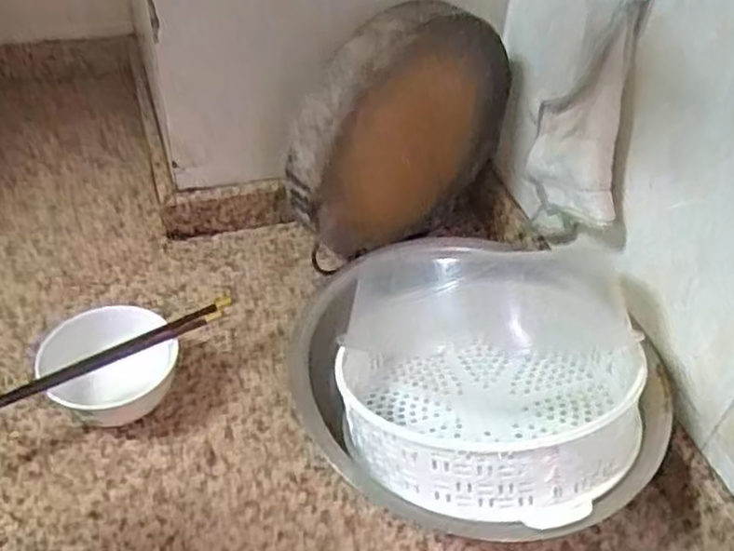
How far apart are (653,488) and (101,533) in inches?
17.48

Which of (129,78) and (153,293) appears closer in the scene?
(153,293)

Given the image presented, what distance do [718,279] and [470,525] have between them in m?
0.26

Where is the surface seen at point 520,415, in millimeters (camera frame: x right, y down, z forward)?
(124, 114, 585)

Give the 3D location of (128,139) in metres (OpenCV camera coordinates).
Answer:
(-0.291, -0.166, 0.877)

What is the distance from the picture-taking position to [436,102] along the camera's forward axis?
68.4 centimetres

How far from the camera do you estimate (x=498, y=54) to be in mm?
715

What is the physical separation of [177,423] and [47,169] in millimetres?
409

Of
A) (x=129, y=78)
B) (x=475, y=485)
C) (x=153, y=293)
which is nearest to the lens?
(x=475, y=485)

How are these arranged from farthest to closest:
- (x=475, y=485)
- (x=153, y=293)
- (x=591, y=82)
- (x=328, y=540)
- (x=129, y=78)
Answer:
(x=129, y=78), (x=153, y=293), (x=591, y=82), (x=328, y=540), (x=475, y=485)

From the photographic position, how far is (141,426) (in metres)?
0.61

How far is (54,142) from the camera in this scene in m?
0.90

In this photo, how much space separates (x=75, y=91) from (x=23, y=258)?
1.119ft

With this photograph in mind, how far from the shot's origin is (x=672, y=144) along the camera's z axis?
1.870ft

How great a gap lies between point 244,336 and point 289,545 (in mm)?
212

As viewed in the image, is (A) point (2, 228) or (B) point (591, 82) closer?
(B) point (591, 82)

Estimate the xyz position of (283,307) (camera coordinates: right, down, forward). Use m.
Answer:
(-0.083, 0.032, 0.714)

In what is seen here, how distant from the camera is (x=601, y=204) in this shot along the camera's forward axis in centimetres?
60.6

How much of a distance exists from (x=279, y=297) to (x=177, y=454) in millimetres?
195

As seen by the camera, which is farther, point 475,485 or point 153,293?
point 153,293

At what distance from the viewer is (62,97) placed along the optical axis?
94.4 centimetres

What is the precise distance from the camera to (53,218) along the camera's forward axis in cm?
78.5

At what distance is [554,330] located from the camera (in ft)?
2.06
